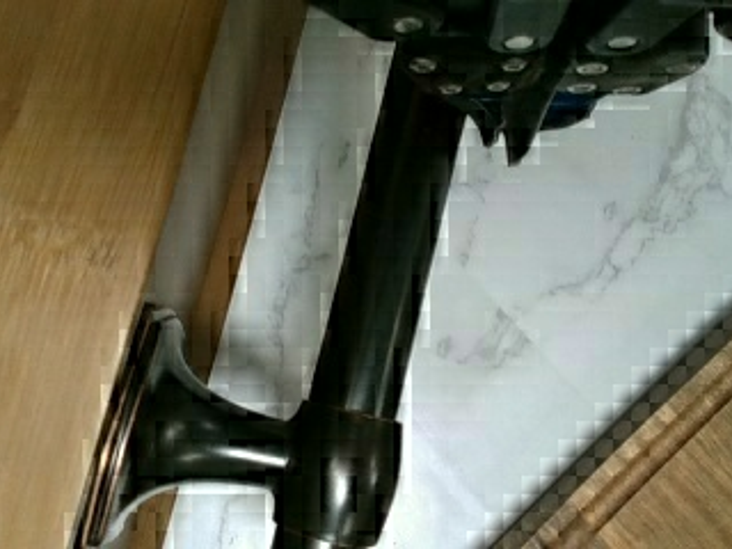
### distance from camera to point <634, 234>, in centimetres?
25.7 centimetres

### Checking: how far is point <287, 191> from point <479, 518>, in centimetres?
12.3 centimetres

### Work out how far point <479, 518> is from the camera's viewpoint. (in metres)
0.232 metres

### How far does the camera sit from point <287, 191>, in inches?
8.7 inches

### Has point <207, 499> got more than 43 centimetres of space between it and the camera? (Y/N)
N

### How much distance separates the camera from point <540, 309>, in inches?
9.8 inches

